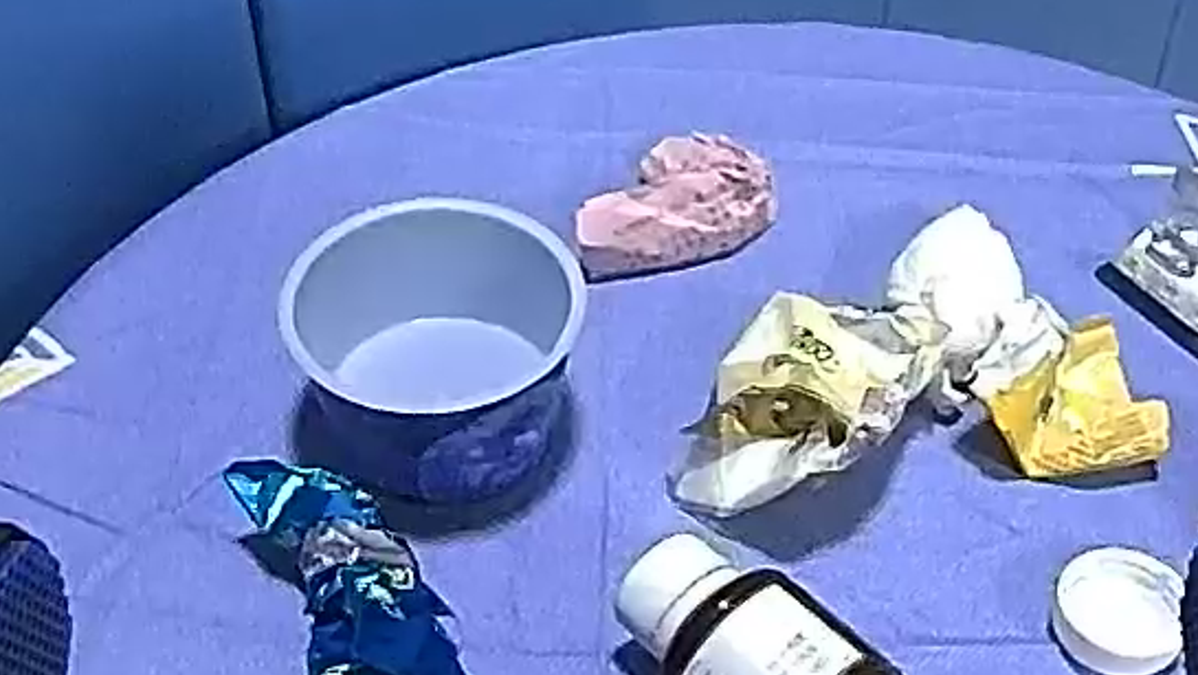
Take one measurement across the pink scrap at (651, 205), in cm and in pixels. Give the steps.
Physical span ≈ 7.0 cm
Endpoints: (576, 221), (772, 182)
Apparent span = √((772 - 576)² + (221 - 182)²) = 200 px
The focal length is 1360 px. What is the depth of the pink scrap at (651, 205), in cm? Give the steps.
Depth = focal length × physical span / apparent span = 1360 × 7.0 / 200 = 47.6 cm
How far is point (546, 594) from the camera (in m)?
0.355
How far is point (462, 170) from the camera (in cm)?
49.8
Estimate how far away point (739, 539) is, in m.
0.371
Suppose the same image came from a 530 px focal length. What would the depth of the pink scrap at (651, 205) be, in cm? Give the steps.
Depth = focal length × physical span / apparent span = 530 × 7.0 / 200 = 18.6 cm
